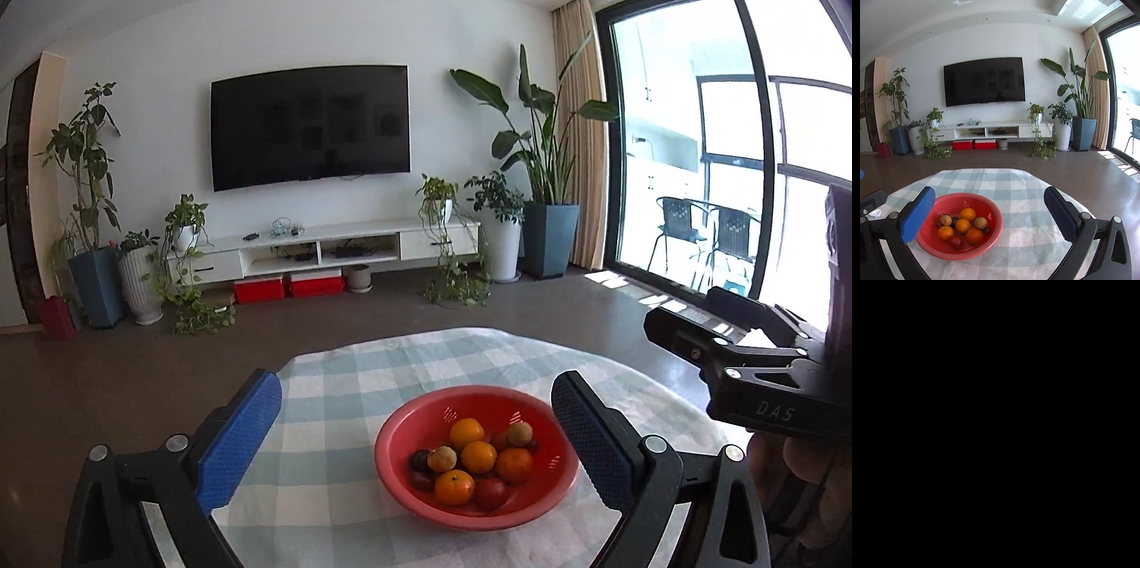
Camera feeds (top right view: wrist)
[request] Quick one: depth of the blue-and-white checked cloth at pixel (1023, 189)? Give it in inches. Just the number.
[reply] 16.3
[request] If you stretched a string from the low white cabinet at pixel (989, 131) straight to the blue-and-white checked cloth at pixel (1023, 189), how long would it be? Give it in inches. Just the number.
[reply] 72.2
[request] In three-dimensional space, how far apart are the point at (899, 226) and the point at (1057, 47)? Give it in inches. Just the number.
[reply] 109.1
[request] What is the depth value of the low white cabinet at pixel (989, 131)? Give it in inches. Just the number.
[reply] 86.7
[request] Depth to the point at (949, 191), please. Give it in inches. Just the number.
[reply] 16.2
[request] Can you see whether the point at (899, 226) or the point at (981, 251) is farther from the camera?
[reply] point at (981, 251)
